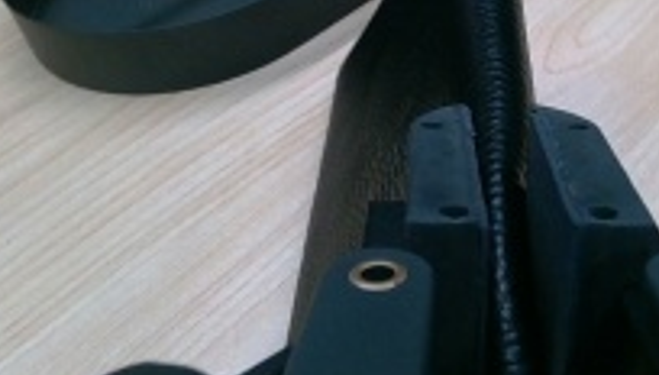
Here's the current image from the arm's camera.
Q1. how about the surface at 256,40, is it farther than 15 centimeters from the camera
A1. Yes

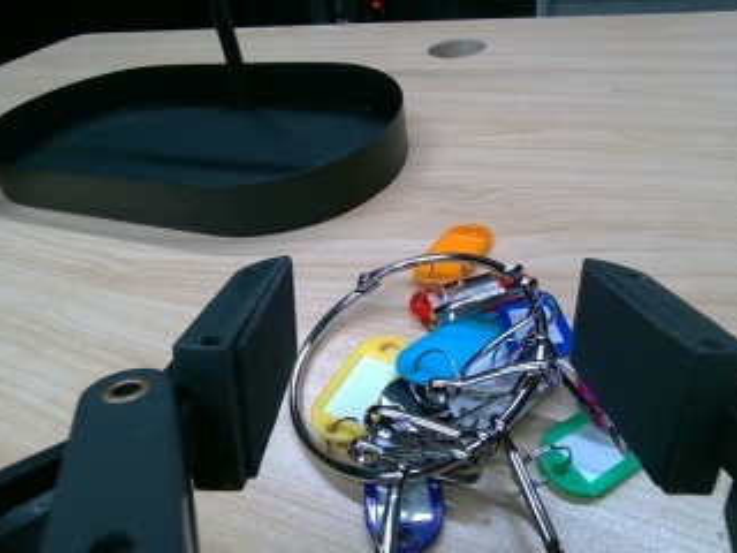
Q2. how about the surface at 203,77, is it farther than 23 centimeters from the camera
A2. Yes

